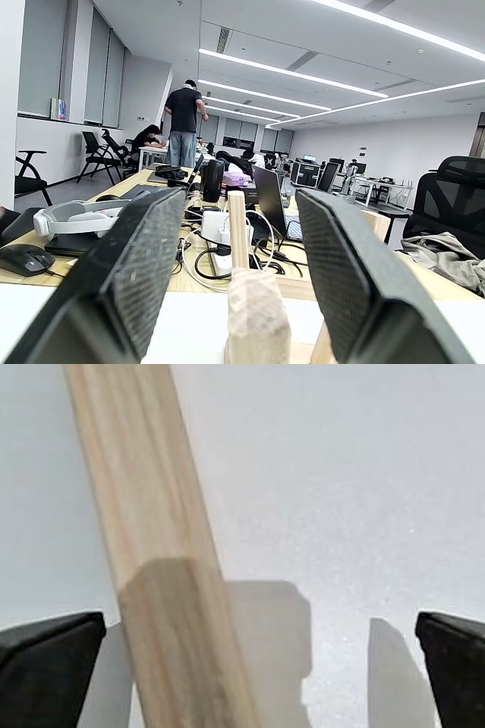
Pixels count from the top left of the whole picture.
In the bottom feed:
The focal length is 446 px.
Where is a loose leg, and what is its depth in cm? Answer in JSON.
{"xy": [144, 508], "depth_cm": 9.8}
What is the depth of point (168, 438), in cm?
10.2
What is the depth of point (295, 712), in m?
0.12
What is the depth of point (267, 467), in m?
0.13
